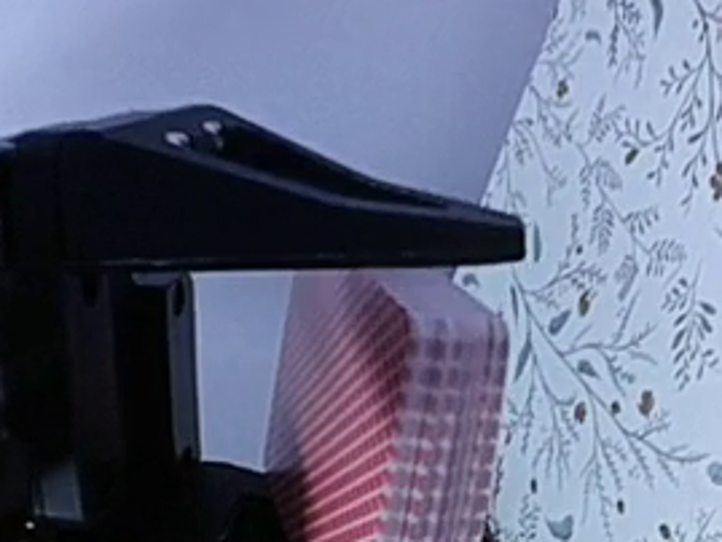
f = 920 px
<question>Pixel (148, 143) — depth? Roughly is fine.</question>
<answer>15 centimeters</answer>
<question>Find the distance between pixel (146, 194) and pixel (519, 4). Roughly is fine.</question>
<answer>53 centimeters</answer>
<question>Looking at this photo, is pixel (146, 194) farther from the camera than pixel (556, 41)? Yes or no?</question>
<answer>no</answer>
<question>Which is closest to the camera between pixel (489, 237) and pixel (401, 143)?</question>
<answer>pixel (489, 237)</answer>
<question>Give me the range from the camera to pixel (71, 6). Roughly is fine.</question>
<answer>58 centimeters</answer>
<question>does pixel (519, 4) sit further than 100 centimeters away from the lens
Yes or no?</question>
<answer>no</answer>
